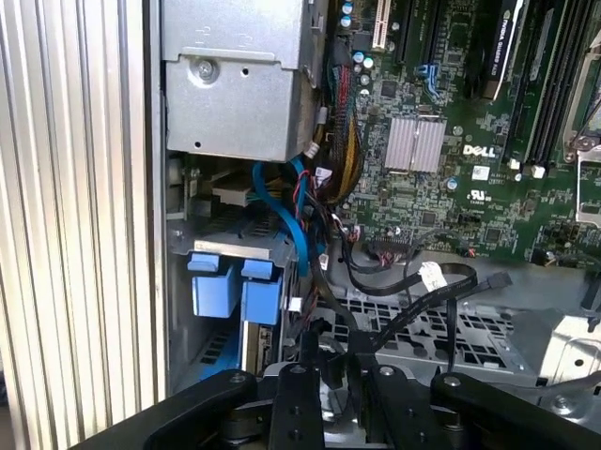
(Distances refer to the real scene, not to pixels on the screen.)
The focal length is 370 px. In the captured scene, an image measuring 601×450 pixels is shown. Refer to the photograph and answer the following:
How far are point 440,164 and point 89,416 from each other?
0.509 metres

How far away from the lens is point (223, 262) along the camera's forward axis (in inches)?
8.66

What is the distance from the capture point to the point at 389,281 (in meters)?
0.355

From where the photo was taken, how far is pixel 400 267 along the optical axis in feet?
1.176

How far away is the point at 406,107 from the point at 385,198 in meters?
0.078

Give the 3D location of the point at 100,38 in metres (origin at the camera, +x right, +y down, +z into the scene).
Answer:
(-0.185, -0.175, 0.337)

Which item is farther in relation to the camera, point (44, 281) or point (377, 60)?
point (44, 281)

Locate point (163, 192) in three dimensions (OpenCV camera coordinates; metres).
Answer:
(-0.074, -0.020, 0.199)

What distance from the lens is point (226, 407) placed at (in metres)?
0.100

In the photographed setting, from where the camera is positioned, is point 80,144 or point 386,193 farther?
point 80,144

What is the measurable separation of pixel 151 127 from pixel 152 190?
0.032 metres

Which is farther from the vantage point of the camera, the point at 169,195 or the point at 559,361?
the point at 559,361

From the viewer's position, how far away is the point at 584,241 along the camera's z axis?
31.8 cm

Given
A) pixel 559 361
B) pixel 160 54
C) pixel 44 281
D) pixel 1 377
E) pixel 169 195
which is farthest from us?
pixel 1 377

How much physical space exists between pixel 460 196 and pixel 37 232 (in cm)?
43.6

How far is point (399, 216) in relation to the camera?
331 millimetres

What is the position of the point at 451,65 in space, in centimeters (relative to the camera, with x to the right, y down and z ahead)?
(11.9, -13.0, 29.1)

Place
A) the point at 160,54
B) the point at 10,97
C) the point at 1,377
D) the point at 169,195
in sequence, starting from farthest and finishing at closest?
the point at 1,377
the point at 10,97
the point at 169,195
the point at 160,54

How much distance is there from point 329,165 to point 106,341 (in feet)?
1.114

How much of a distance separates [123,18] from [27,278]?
30.5cm

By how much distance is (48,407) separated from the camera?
471 mm

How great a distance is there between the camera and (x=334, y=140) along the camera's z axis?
0.813 ft

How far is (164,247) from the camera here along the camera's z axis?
0.681 feet
